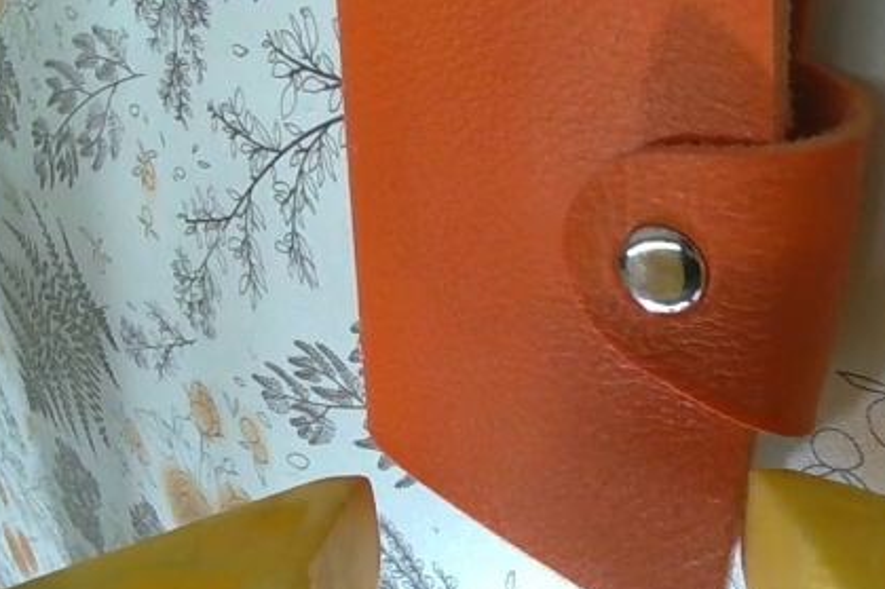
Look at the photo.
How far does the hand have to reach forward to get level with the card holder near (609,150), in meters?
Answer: About 0.011 m.
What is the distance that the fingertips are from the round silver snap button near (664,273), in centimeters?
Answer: It measures 3.2 cm.
